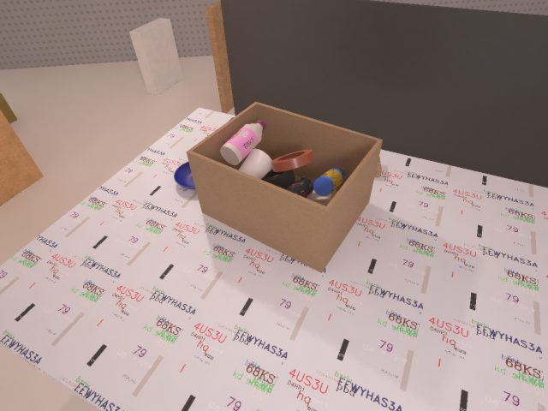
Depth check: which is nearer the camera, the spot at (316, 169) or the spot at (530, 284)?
The closer one is the spot at (530, 284).

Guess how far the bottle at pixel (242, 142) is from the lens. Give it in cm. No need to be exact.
91 cm.

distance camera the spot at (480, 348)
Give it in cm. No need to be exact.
The depth is 72 cm.

